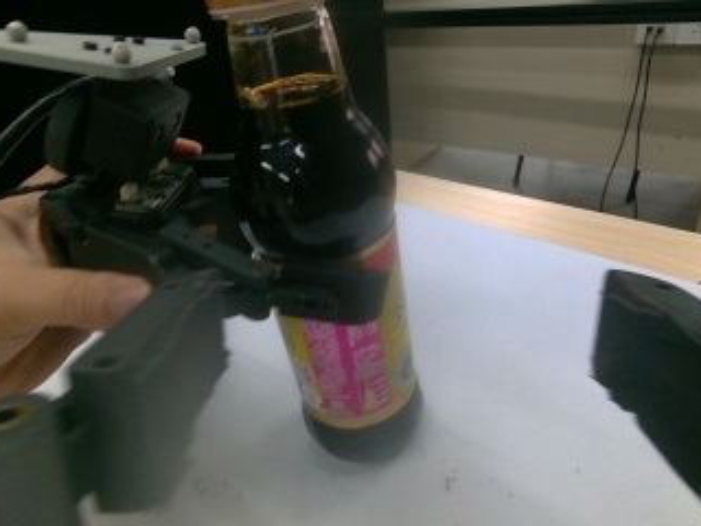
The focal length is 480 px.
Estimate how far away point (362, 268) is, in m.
0.175
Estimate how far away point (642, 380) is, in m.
0.083
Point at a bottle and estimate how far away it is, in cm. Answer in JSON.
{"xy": [312, 183], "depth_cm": 16.2}
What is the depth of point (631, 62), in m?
1.243
